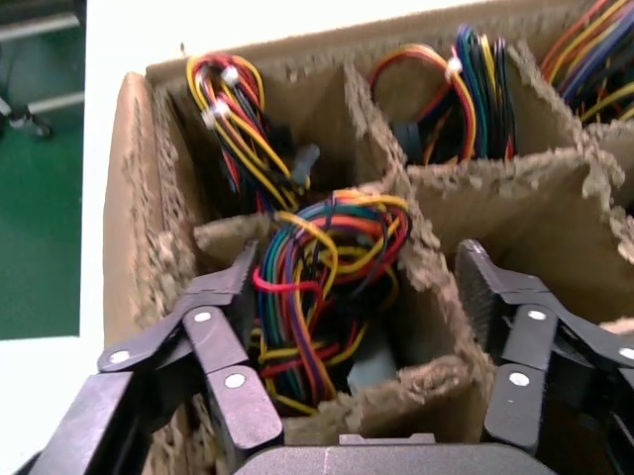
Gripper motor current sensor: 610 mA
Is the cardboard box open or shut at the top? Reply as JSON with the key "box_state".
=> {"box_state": "open"}
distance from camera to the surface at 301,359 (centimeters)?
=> 16.4 cm
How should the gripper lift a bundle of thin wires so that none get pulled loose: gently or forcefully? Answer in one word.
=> Gently
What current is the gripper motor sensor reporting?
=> The gripper motor current sensor reads 610 mA.
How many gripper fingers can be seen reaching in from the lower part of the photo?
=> Two fingers
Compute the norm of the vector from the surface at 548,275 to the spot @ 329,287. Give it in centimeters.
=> 13.0 cm
